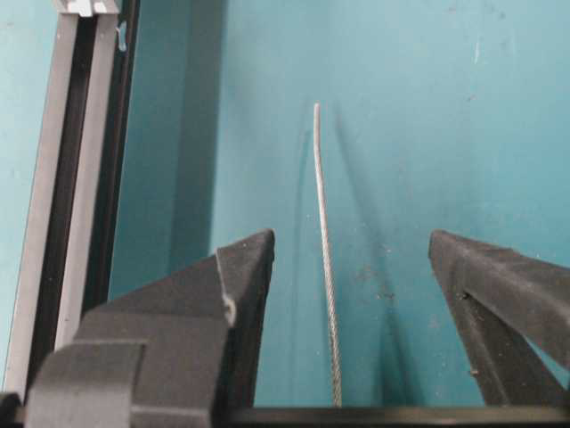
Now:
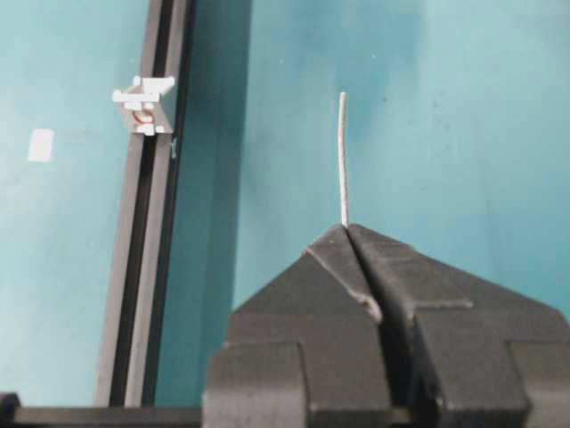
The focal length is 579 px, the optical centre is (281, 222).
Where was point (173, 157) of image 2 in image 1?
[121, 49]
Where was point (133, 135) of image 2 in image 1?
[62, 16]
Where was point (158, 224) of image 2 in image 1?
[98, 142]
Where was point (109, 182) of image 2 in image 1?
[42, 89]
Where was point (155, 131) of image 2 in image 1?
[93, 10]
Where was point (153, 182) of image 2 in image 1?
[91, 82]
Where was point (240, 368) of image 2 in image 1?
on the gripper
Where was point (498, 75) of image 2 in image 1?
out of view
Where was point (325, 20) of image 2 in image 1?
out of view
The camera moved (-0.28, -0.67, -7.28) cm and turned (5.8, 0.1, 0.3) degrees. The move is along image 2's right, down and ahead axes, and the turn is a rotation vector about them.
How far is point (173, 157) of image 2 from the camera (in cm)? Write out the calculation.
In image 1: (121, 49)
Lens distortion: small
Without the rotation = (121, 49) rotated by (-5.8, -0.1, -0.3) degrees = (123, 112)
Shift in x = 123 - 173 = -50 px
Pixels from centre = 123 - 281 = -158 px
Depth = (focal length * move right - pixels from centre * move ahead) / shift = (579 * (-0.28) - (-158) * (-7.28)) / (-50) = (-162.12 - 1150.24) / (-50) = -1312.36 / (-50) = 26.2 cm
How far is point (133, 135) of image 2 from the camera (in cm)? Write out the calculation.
In image 1: (62, 16)
Lens distortion: small
Without the rotation = (62, 16) rotated by (-5.8, -0.1, -0.3) degrees = (67, 81)
Shift in x = 67 - 133 = -66 px
Pixels from centre = 67 - 281 = -214 px
Depth = (focal length * move right - pixels from centre * move ahead) / shift = (579 * (-0.28) - (-214) * (-7.28)) / (-66) = (-162.12 - 1557.92) / (-66) = -1720.04 / (-66) = 26.1 cm
